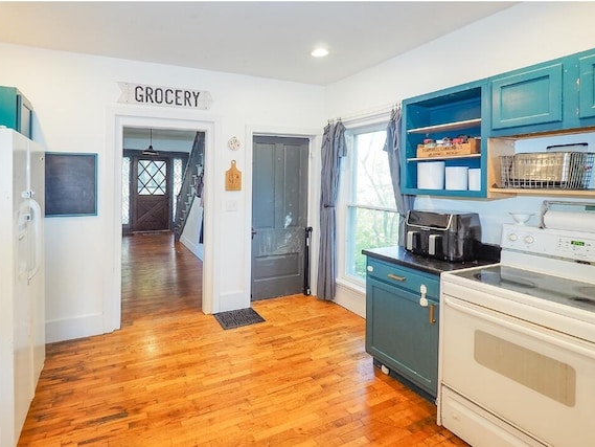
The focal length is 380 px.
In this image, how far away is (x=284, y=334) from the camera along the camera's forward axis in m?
3.58

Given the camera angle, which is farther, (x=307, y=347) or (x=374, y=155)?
(x=374, y=155)

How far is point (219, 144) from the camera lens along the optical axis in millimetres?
3963

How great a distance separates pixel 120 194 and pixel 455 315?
9.98 feet

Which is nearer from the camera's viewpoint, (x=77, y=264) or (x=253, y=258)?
(x=77, y=264)

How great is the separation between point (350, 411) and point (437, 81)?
258 centimetres

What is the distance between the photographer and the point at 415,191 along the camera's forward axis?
301 cm

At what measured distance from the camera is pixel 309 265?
476cm

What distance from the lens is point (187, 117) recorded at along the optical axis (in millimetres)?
3781

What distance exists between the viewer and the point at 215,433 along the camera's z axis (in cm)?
216

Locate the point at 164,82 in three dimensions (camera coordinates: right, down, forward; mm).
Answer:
(-1319, -1401, 3689)

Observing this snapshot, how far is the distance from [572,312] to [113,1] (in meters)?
3.09

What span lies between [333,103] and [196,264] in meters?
3.81

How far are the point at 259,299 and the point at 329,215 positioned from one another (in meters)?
1.33

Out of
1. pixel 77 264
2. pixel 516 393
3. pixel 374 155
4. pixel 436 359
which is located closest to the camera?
pixel 516 393

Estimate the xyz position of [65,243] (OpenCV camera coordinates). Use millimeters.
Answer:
(-2114, 180, 3358)

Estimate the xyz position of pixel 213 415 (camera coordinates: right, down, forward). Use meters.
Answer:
(-0.53, 1.20, 2.34)

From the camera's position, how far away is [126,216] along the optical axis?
32.3ft

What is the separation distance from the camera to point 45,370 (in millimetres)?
2817

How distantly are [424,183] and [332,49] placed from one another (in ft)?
4.70

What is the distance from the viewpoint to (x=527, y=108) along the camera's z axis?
2.22m

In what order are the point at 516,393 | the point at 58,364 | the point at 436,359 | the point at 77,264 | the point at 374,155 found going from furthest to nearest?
the point at 374,155
the point at 77,264
the point at 58,364
the point at 436,359
the point at 516,393

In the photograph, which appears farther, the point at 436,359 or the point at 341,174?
the point at 341,174
